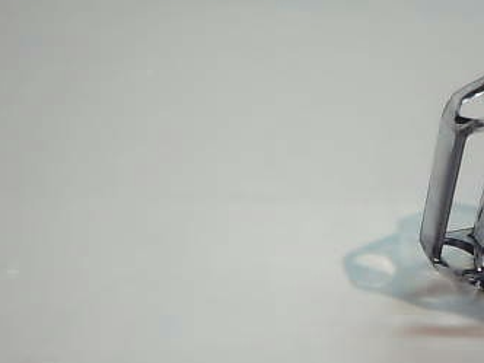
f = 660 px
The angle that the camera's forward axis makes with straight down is 53 deg.
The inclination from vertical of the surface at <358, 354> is 90 deg.
